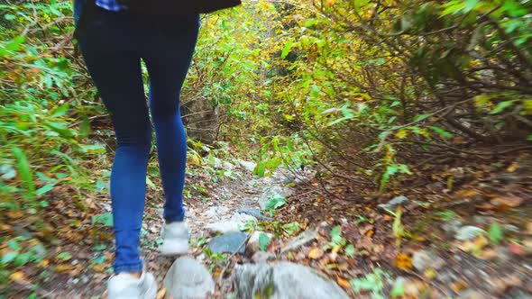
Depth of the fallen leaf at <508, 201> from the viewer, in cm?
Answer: 116 centimeters
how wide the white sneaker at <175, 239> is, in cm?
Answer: 10 centimeters
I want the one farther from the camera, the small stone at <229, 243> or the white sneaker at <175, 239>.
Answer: the small stone
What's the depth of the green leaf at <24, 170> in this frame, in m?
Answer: 1.18 meters
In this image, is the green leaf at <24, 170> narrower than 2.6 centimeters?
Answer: no
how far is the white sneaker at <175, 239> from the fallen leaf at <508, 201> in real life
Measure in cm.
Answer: 111 centimeters
